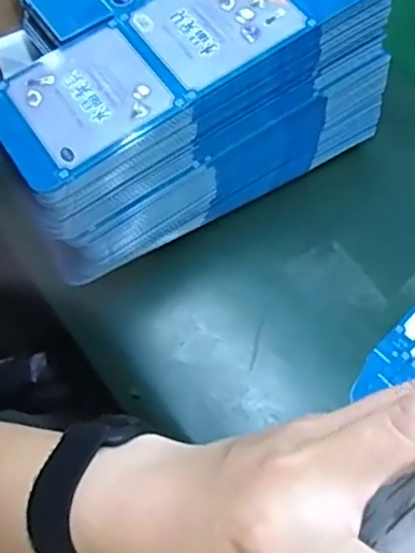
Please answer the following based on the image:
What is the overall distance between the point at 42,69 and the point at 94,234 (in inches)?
3.87

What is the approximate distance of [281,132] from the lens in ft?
1.345

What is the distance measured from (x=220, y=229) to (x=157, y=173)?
0.280ft

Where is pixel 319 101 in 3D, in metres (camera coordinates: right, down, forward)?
(0.073, -0.114, 0.410)

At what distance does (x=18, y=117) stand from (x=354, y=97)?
0.716ft

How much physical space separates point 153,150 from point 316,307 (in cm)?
14.9

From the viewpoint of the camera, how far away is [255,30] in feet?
1.180

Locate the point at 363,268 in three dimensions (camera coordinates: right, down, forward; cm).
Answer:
(10.6, -0.6, 42.7)

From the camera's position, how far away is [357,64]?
15.96 inches

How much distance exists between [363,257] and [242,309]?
0.295 feet

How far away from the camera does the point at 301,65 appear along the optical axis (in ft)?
1.236

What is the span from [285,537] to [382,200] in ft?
1.052

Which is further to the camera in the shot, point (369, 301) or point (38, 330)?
point (38, 330)

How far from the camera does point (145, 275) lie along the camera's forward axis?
0.436 metres

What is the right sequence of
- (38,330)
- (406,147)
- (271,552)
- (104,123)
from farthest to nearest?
(38,330)
(406,147)
(104,123)
(271,552)

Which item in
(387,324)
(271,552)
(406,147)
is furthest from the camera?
(406,147)

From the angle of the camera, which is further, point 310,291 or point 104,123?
point 310,291

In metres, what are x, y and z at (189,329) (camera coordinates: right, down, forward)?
(-0.011, 0.034, 0.428)

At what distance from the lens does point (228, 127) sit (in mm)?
379

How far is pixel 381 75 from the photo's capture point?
428 mm

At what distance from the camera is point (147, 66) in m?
0.359

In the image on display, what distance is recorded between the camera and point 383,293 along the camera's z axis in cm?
41.9

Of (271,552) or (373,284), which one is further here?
(373,284)
